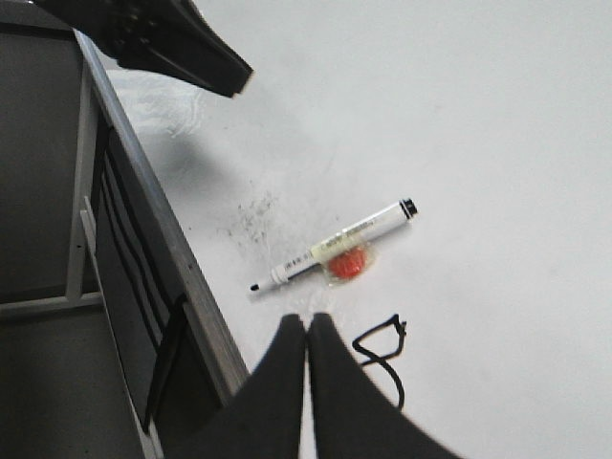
How far is the point at (x=510, y=338) from where the picture was taken?
The point at (x=510, y=338) sits about 27.9 cm away.
Distance of the point at (x=368, y=401) from the lens?
Roughly 7.5 cm.
Find the distance between the point at (x=485, y=105) and the camera.
Roughly 36.2 cm.
What depth would a depth sensor at the camera report for the point at (x=400, y=131)?
Somewhere near 38.9 cm.
I'd like the distance from the camera to the point at (x=121, y=106).
59.0 cm, roughly.
How far do you reckon the point at (x=373, y=413) is from the point at (x=368, y=401)?
0.4 cm or so.
Could you check if the point at (x=292, y=40) is closer to the camera than 30 cm? Return a boolean.
false
